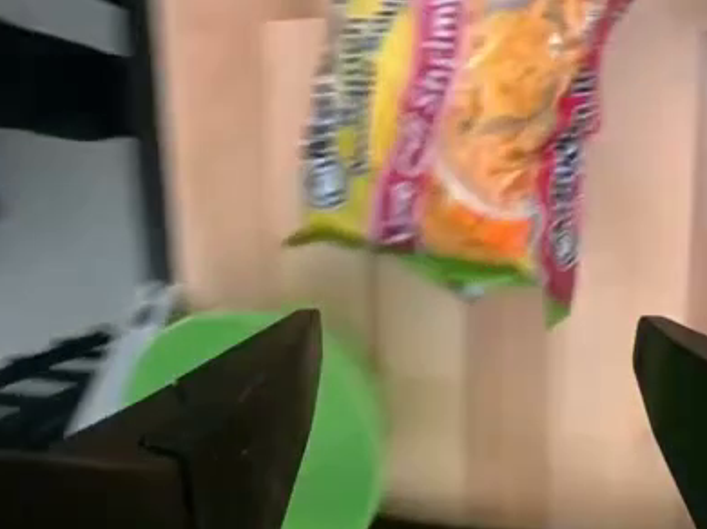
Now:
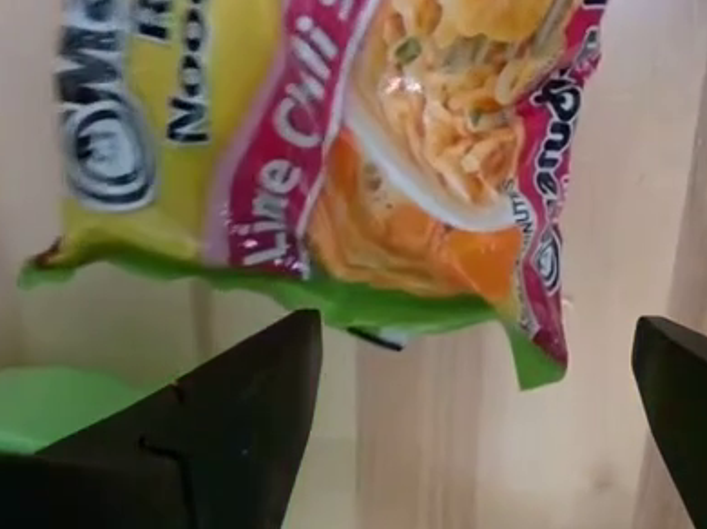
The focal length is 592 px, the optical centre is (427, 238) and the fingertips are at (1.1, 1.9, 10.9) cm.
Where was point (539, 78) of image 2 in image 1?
[546, 136]
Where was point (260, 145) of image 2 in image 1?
[393, 176]
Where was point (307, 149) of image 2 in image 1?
[415, 177]
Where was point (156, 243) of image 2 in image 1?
[345, 230]
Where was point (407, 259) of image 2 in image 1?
[466, 237]
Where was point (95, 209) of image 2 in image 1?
[316, 212]
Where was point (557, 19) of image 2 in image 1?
[548, 103]
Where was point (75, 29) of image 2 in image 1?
[311, 126]
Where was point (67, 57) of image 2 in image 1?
[305, 139]
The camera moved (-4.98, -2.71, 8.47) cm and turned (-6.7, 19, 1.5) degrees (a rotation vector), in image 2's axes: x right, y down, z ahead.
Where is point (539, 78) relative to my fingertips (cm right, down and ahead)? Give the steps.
Match in image 1: (546, 136)
Lens distortion: small
Corrected for the turn = (546, 136) rotated by (6.7, -19, -1.5) degrees = (344, 63)
Shift in x = 344 - 539 = -195 px
Pixels from centre = 344 - 427 = -83 px
Depth = (focal length * move right - pixels from centre * move ahead) / shift = (592 * (-4.98) - (-83) * 8.47) / (-195) = (-2948.16 - (-703.01)) / (-195) = -2245.15 / (-195) = 11.5 cm
Right of the camera = (x - centre x) * depth / focal length = (539 - 427) * 11.5 / 592 = 2.2 cm
Down from the camera = (y - centre y) * depth / focal length = (78 - 238) * 11.5 / 592 = -3.1 cm
Offset = (right, down, depth) - fingertips = (2.2, -3.1, 11.5) - (1.1, 1.9, 10.9) = (1.1, -5.0, 0.6) cm
Is that point where the fingertips would close? no
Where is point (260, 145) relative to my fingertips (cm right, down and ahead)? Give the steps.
Match in image 1: (393, 176)
Lens distortion: small
Corrected for the turn = (393, 176) rotated by (6.7, -19, -1.5) degrees = (178, 100)
Shift in x = 178 - 260 = -82 px
Pixels from centre = 178 - 427 = -249 px
Depth = (focal length * move right - pixels from centre * move ahead) / shift = (592 * (-4.98) - (-249) * 8.47) / (-82) = (-2948.16 - (-2109.03)) / (-82) = -839.13 / (-82) = 10.2 cm
Right of the camera = (x - centre x) * depth / focal length = (260 - 427) * 10.2 / 592 = -2.9 cm
Down from the camera = (y - centre y) * depth / focal length = (145 - 238) * 10.2 / 592 = -1.6 cm
Offset = (right, down, depth) - fingertips = (-2.9, -1.6, 10.2) - (1.1, 1.9, 10.9) = (-4.0, -3.5, -0.7) cm
Is that point where the fingertips would close? no
